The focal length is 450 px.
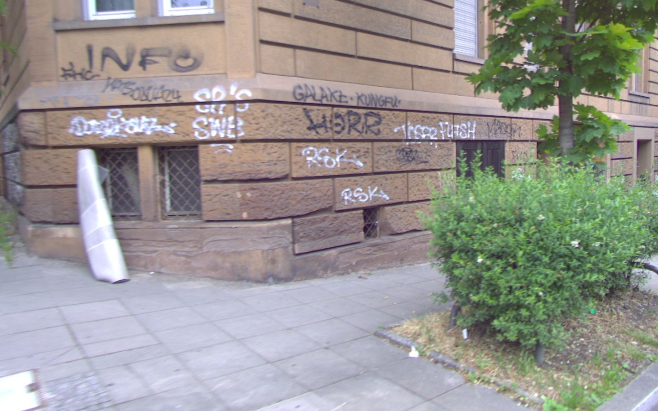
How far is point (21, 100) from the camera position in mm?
5335

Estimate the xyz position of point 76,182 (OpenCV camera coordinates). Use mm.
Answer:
(-2997, -267, 5488)

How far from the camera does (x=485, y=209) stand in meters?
3.35

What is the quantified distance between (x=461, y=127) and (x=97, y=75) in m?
5.35

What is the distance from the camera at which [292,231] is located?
18.0 ft

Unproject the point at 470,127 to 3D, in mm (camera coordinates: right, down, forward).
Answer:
(2416, -1271, 7601)

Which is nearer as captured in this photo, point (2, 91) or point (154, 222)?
point (154, 222)

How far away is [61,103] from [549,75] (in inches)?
208

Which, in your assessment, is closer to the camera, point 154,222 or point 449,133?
point 154,222

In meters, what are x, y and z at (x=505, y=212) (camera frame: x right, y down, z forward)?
(1.25, 0.05, 3.17)

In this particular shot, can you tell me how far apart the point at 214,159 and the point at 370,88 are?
2363mm

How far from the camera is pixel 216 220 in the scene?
535cm

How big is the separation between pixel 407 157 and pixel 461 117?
4.71ft

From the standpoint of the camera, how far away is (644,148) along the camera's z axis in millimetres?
13725

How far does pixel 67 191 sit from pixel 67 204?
157mm

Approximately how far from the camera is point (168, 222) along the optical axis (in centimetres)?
539

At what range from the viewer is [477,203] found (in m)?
3.38

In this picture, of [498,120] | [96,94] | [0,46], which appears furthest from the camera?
[498,120]

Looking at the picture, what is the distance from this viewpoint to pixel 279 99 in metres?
5.31

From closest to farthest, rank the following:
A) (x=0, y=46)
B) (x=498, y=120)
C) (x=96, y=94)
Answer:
(x=96, y=94), (x=0, y=46), (x=498, y=120)

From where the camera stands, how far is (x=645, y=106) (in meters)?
13.2

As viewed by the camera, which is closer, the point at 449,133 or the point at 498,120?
the point at 449,133

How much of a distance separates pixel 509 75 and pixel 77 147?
4851 millimetres
